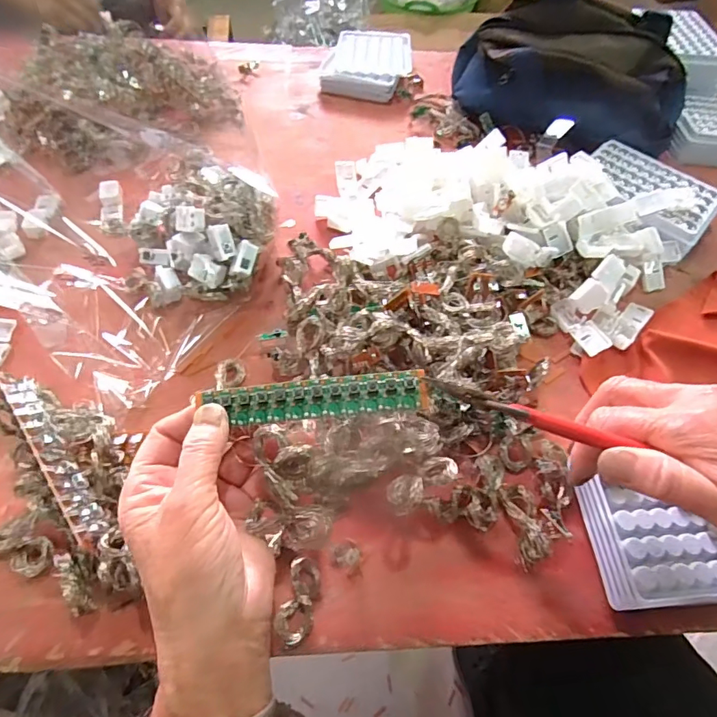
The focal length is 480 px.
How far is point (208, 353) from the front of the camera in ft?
1.229

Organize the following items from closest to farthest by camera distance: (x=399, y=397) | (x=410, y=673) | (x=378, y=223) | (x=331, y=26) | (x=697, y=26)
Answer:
(x=399, y=397)
(x=378, y=223)
(x=697, y=26)
(x=410, y=673)
(x=331, y=26)

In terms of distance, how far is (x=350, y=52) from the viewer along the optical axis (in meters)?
0.608

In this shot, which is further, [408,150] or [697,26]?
[697,26]

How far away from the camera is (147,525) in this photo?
0.746 ft

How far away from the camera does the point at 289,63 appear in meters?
0.646

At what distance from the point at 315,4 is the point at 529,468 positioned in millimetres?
1418

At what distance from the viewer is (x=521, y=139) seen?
0.541 m

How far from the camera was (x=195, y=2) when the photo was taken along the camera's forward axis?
190.1 cm

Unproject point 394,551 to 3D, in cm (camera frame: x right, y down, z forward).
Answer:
(2.3, 12.0, 30.1)

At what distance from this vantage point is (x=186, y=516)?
0.218 m

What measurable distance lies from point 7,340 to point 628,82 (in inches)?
24.96

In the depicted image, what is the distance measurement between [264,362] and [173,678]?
213 millimetres

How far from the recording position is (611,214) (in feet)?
1.407

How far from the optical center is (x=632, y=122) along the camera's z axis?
0.519 metres

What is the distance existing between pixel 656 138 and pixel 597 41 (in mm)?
120

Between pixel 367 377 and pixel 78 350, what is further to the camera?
pixel 78 350

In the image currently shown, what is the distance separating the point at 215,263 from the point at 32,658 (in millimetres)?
275

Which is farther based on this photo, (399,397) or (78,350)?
(78,350)

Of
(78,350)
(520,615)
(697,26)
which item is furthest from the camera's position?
(697,26)

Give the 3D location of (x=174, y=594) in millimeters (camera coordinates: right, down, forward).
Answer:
(-80, 102, 208)

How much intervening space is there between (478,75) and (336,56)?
7.12 inches

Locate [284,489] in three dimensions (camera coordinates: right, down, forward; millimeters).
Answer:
(-38, 68, 249)
